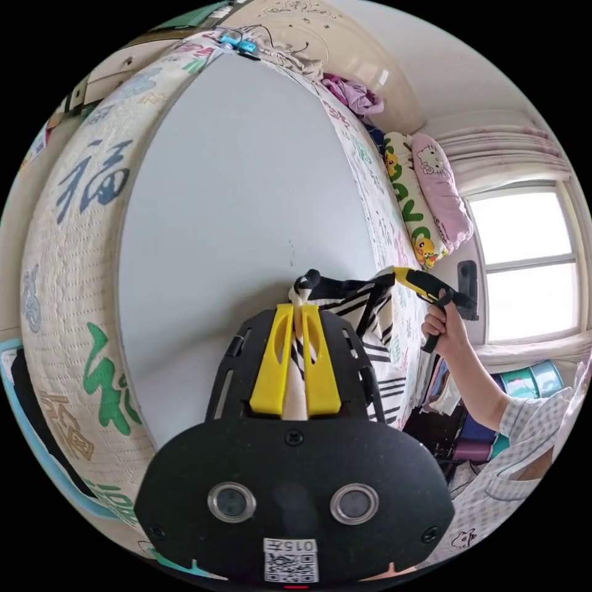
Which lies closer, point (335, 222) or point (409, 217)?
point (335, 222)

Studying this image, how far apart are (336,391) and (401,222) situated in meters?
1.006

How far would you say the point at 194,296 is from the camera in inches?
4.96

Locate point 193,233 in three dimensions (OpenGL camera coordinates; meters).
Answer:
(-0.092, 0.060, -0.128)

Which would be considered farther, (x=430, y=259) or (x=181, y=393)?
(x=430, y=259)

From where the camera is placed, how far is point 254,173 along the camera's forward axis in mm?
178

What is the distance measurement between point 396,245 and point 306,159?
0.490 meters

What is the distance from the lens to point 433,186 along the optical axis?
0.701m

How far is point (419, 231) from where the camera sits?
2.662 ft

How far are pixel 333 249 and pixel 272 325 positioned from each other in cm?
20.3

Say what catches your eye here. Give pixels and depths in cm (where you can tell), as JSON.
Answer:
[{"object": "striped shirt", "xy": [361, 321]}, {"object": "pink pillow", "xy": [440, 185]}, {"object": "bed", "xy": [74, 203]}, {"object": "yellow-green cushion", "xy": [410, 203], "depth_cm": 80.2}, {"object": "plain grey board", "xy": [240, 203], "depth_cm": 16.2}]

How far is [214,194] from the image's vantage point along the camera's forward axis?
0.143m

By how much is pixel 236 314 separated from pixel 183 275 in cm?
5.7

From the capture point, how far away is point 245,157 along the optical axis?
0.554 ft

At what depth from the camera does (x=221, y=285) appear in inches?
5.63

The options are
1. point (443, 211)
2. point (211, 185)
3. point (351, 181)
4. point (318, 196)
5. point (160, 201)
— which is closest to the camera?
point (160, 201)

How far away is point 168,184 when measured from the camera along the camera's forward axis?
4.34 inches

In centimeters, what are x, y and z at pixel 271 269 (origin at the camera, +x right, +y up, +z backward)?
(-2.9, 3.5, -18.1)
